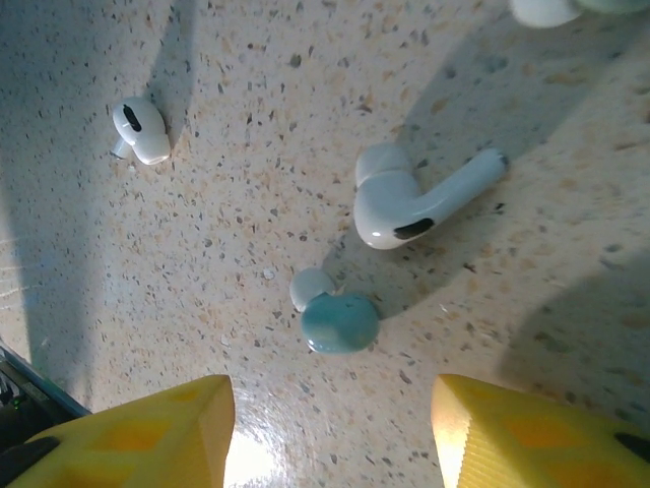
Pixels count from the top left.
**Please report the distance between the lens and the spot at (430,401). Give it in cm.**
10.1

**Give me the range from the camera to the spot at (377,172). Give it in cm.**
8.3

**Checking: how far is the spot at (393,338) from my camera right now (cm)?**
10.3

**Would the spot at (522,92) be more than 5 centimeters from the camera in this shot?**
yes

